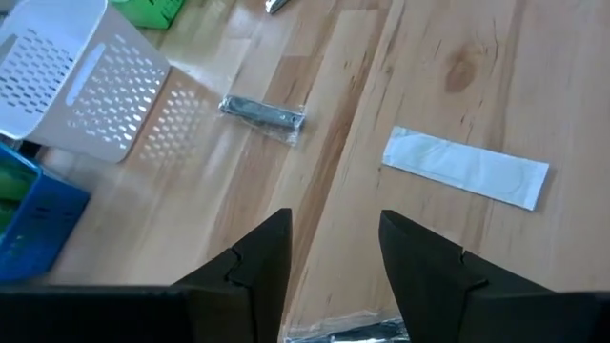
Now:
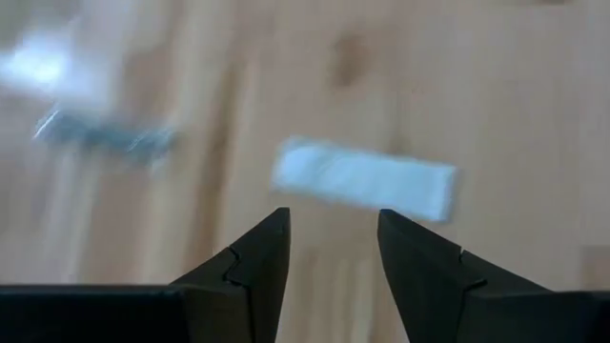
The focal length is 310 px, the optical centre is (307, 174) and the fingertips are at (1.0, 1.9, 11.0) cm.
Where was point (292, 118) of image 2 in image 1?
[402, 113]
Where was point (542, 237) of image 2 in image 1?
out of view
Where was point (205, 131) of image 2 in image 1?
[331, 119]
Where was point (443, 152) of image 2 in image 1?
[541, 152]
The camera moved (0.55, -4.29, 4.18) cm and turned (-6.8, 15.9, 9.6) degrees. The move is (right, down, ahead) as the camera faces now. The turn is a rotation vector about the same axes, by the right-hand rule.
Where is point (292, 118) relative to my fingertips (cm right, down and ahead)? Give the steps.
Same point in image 1: (402, 113)
Lens distortion: small
Corrected for the turn = (402, 113) rotated by (6.8, -15.9, -9.6) degrees = (301, 69)
Shift in y = 69 - 118 = -49 px
Pixels from centre = 69 - 174 = -105 px
Depth = (focal length × move down - pixels from centre × move ahead) / shift = (310 × (-4.29) - (-105) × 4.18) / (-49) = (-1329.9 - (-438.9)) / (-49) = -891 / (-49) = 18.2 cm
Right of the camera = (x - centre x) × depth / focal length = (292 - 307) × 18.2 / 310 = -0.9 cm
Down from the camera = (y - centre y) × depth / focal length = (118 - 174) × 18.2 / 310 = -3.3 cm
From the fingertips = (right, down, depth) - fingertips = (-0.9, -3.3, 18.2) - (1.0, 1.9, 11.0) = (-1.9, -5.2, 7.2) cm
Would closing now pinch that exact spot? no
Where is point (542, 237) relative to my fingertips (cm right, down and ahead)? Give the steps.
Same point in image 1: out of view, so can't triangulate
Depth ≈ 14.8 cm
Right of the camera ≈ 11.4 cm
Down from the camera ≈ 3.1 cm
From the fingertips = (right, down, depth) - fingertips = (11.4, 3.1, 14.8) - (1.0, 1.9, 11.0) = (10.4, 1.2, 3.8) cm
Would closing now pinch that exact spot? no
